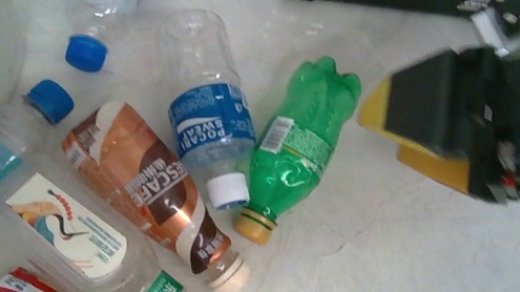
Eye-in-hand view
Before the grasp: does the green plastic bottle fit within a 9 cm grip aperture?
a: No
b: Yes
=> b
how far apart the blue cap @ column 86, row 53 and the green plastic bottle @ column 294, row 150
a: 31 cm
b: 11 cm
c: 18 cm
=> c
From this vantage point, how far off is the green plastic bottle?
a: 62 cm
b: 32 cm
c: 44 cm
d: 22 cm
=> b
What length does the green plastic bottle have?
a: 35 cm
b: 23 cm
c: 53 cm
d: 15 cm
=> d
